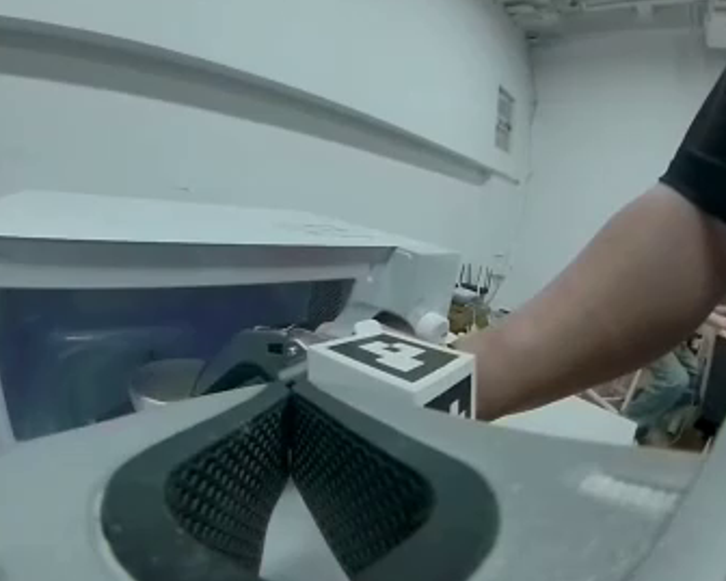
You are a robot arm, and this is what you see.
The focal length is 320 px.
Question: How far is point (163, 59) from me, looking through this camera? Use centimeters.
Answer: Looks like 83.8 centimeters.

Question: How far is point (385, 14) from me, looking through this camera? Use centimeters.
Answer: Looks like 138.1 centimeters.

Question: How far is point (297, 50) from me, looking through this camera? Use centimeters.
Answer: Looks like 111.3 centimeters.

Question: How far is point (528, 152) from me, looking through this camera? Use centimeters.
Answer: Looks like 319.3 centimeters.

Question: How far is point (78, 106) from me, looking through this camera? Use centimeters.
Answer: Looks like 73.7 centimeters.

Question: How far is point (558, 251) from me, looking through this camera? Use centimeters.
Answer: Looks like 318.1 centimeters.

